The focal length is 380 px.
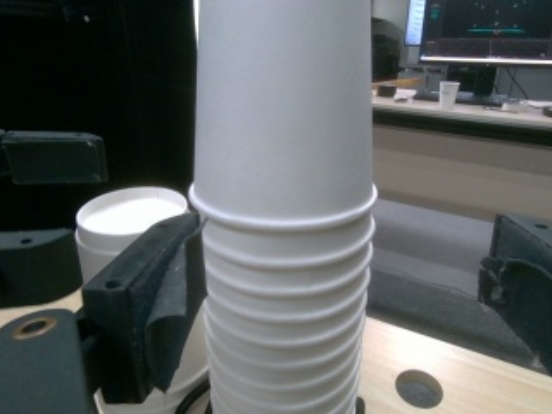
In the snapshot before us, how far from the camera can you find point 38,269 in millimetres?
112

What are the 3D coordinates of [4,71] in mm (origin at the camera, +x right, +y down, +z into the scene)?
(-791, -397, 1169)

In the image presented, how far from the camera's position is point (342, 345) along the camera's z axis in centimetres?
17.7

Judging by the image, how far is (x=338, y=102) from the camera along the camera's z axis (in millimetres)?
134

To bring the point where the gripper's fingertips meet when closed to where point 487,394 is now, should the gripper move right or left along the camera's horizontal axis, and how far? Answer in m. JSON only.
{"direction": "right", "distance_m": 0.205}

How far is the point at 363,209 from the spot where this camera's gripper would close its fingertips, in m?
0.045

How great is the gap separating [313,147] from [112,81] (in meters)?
1.436

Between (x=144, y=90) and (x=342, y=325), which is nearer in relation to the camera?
(x=342, y=325)

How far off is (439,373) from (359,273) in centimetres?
32.2

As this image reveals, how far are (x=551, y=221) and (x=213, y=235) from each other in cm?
151.5

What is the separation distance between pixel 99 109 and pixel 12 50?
290 millimetres

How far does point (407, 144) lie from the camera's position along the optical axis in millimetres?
1445

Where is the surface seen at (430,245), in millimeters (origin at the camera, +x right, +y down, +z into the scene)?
(799, 201, 1873)

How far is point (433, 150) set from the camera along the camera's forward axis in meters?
1.402

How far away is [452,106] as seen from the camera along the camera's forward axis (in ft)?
4.480

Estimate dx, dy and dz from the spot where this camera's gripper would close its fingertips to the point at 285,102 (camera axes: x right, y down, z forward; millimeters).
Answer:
(-16, -43, 19)

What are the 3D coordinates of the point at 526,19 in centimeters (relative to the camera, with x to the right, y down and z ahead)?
(99.6, -74.5, 139.4)

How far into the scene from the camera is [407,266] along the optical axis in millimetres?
1721

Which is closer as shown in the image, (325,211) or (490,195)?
(325,211)

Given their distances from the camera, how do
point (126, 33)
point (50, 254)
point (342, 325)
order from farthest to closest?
point (126, 33)
point (342, 325)
point (50, 254)

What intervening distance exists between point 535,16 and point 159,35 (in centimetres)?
142.4

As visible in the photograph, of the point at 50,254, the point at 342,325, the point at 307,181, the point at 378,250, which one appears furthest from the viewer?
the point at 378,250

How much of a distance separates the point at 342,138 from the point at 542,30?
174.6 cm

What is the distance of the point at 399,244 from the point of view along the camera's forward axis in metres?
1.900

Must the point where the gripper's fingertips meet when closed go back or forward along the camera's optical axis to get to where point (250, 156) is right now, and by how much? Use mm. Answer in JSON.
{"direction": "forward", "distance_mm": 27}

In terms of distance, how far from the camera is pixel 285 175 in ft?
0.450

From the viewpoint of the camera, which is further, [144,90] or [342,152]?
[144,90]
